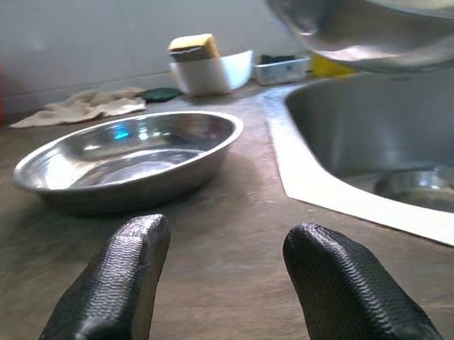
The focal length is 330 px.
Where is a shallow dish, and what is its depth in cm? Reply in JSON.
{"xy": [128, 156], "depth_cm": 30.4}
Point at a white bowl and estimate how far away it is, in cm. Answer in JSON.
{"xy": [206, 61], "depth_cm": 49.2}
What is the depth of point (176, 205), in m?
0.216
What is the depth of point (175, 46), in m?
0.499
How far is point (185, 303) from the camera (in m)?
0.137
